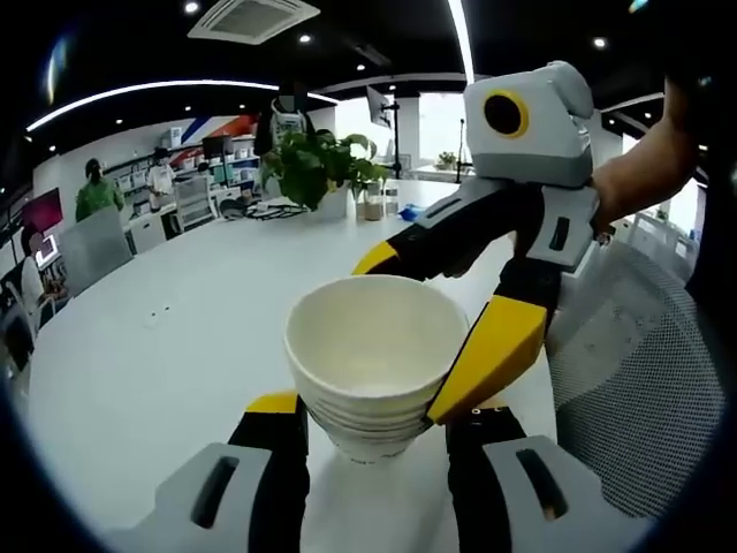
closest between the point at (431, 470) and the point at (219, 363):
The point at (431, 470)
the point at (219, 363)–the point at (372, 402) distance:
26.1 cm
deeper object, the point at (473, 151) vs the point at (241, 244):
The point at (241, 244)
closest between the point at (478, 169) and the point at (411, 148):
The point at (478, 169)
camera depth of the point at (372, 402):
7.0 cm
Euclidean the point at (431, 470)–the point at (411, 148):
587.4 cm
